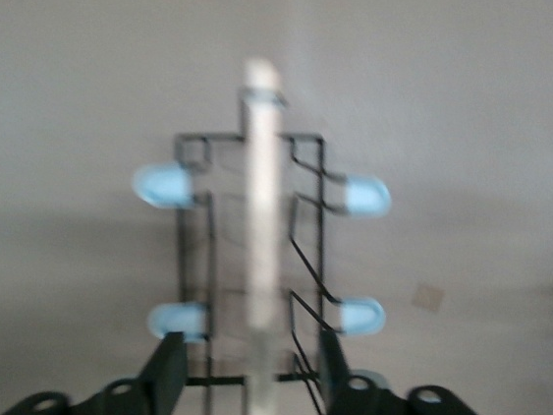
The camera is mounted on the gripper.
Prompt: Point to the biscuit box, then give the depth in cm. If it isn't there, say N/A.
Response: N/A

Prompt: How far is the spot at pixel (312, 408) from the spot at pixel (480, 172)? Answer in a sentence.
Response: A string stretched from the spot at pixel (312, 408) to the spot at pixel (480, 172) would measure 28.3 cm.

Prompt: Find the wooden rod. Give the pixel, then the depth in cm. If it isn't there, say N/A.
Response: (260, 210), 27.6 cm

